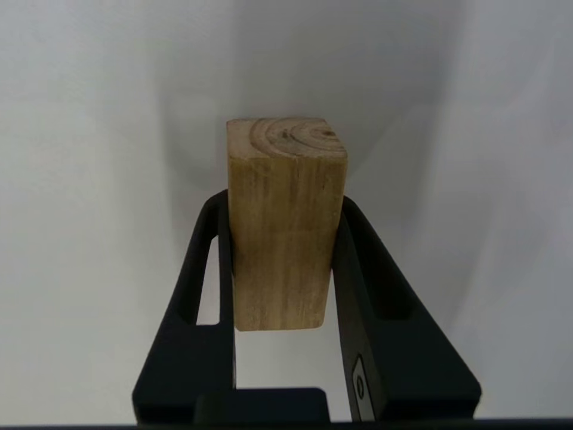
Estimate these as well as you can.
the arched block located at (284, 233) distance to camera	0.100 m
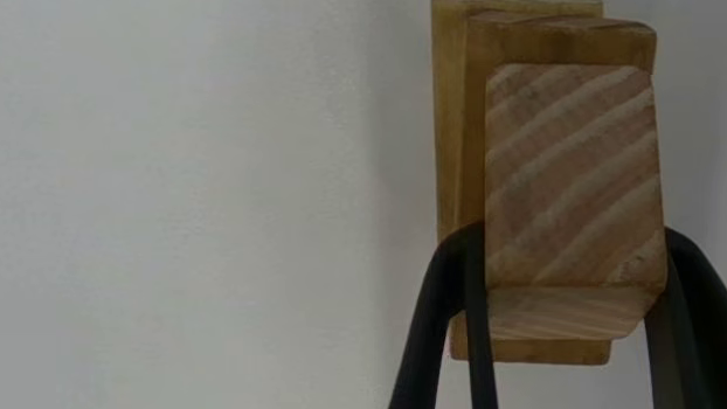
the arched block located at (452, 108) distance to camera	0.123 m
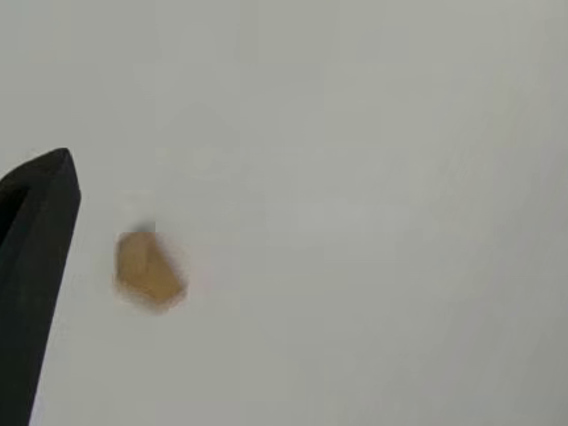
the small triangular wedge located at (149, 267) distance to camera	0.498 m
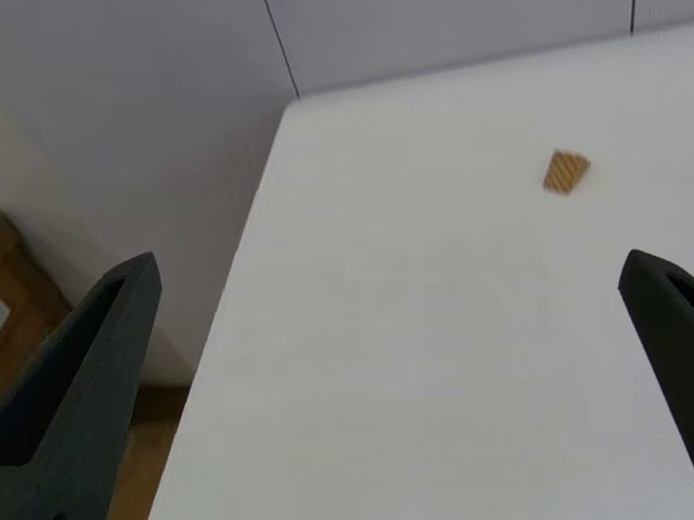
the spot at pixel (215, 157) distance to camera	0.882 m
